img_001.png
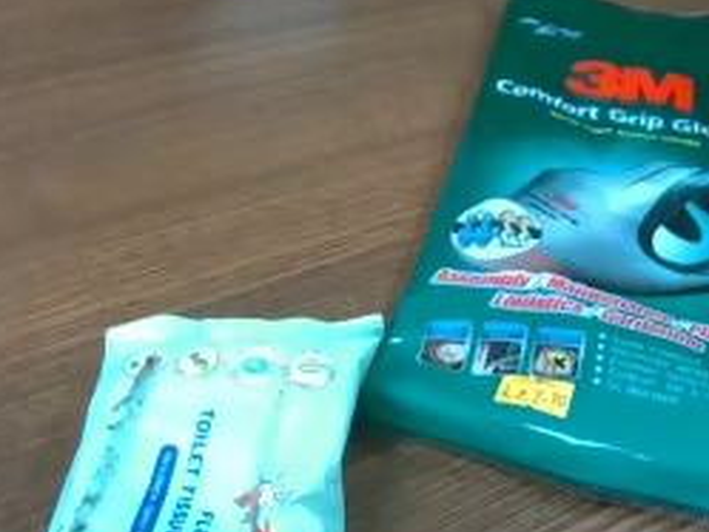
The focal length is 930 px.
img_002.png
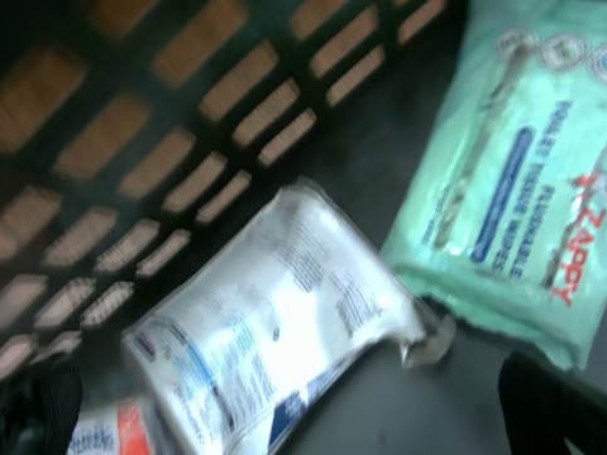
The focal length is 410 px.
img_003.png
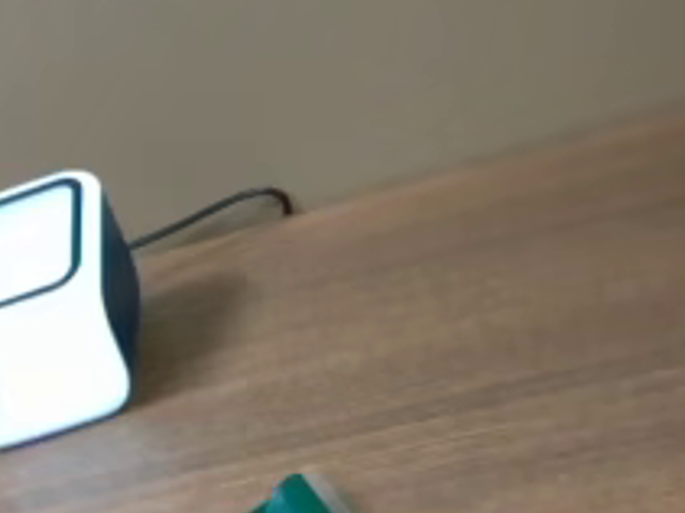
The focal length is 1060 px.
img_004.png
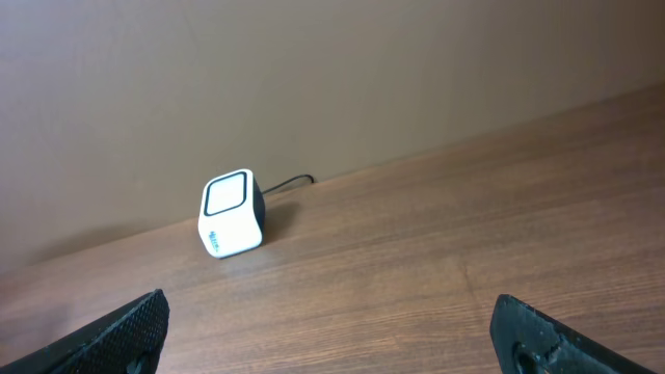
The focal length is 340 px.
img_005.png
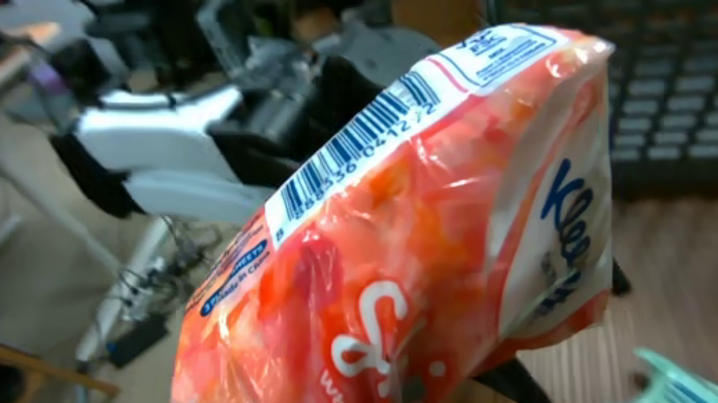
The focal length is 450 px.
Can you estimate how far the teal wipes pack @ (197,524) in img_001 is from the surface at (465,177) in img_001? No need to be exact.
The straight-line distance between the surface at (465,177) in img_001 and the teal wipes pack @ (197,524) in img_001 is 179 millimeters.
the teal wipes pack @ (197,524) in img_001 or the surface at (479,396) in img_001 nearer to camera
Of the surface at (479,396) in img_001 and the teal wipes pack @ (197,524) in img_001, the one nearer the lens is the teal wipes pack @ (197,524) in img_001.
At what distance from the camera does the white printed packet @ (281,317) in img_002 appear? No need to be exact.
The z-distance from the camera to the white printed packet @ (281,317) in img_002 is 148 millimeters.
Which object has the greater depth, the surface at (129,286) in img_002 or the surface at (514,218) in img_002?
Of the surface at (129,286) in img_002 and the surface at (514,218) in img_002, the camera is farther from the surface at (129,286) in img_002.
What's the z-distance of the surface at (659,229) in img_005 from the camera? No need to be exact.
The distance from the camera to the surface at (659,229) in img_005 is 468 millimeters.
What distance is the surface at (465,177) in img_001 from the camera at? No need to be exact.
Along the camera's viewing axis, the surface at (465,177) in img_001 is 347 millimeters out.
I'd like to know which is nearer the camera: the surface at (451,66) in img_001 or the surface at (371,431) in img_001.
Between the surface at (371,431) in img_001 and the surface at (451,66) in img_001, the nearer to the camera turns out to be the surface at (371,431) in img_001.
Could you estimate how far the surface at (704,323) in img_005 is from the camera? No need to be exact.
Along the camera's viewing axis, the surface at (704,323) in img_005 is 397 millimeters out.
